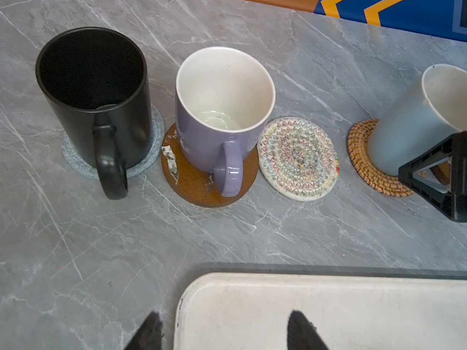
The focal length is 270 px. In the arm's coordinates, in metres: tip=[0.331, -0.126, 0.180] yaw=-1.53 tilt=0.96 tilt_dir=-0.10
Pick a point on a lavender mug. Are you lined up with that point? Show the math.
Lavender mug: pixel (226, 92)
Going straight down, the gripper lands at: (187, 327)
Error right in the image ≈ 0.025 m
Error up in the image ≈ 0.205 m
Image right, in the arm's axes = (cos(yaw), sin(yaw)) = (cos(-1.53), sin(-1.53)) = (0.041, -0.999)
Image up, in the arm's axes = (-sin(yaw), cos(yaw)) = (0.999, 0.041)
Move = error right * image right + error up * image up = 0.025 * (0.041, -0.999) + 0.205 * (0.999, 0.041) = (0.206, -0.017) m
New position = tip + move = (0.331, -0.126) + (0.206, -0.017) = (0.537, -0.143) m
Length of the move = sqrt(0.206^2 + (-0.017)^2) = 0.207 m
Lined up (within 0.02 m)? 0.207 >= 0.02, so no
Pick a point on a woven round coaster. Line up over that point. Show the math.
Woven round coaster: pixel (298, 158)
Going straight down, the gripper lands at: (187, 327)
Error right in the image ≈ 0.123 m
Error up in the image ≈ 0.167 m
Image right, in the arm's axes = (cos(yaw), sin(yaw)) = (cos(-1.53), sin(-1.53)) = (0.041, -0.999)
Image up, in the arm's axes = (-sin(yaw), cos(yaw)) = (0.999, 0.041)
Move = error right * image right + error up * image up = 0.123 * (0.041, -0.999) + 0.167 * (0.999, 0.041) = (0.172, -0.116) m
New position = tip + move = (0.331, -0.126) + (0.172, -0.116) = (0.503, -0.242) m
Length of the move = sqrt(0.172^2 + (-0.116)^2) = 0.207 m
Lined up before moving (within 0.02 m)? 0.207 >= 0.02, so no
